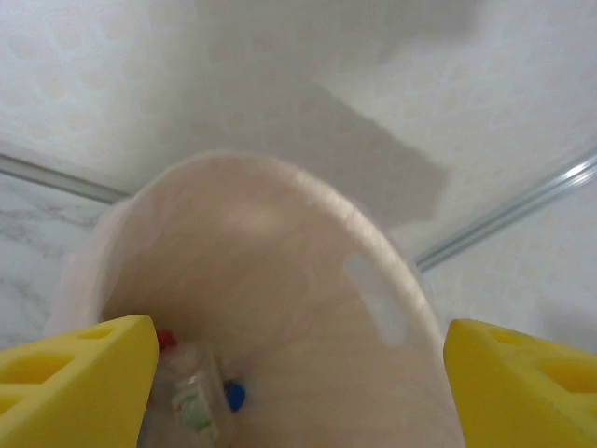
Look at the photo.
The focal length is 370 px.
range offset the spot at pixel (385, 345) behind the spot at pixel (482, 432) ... 0.238 m
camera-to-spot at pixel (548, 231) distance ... 0.676 m
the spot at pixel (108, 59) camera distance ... 0.379 m
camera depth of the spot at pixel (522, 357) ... 0.070 m
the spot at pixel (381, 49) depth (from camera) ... 0.410 m
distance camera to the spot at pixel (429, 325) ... 0.296 m
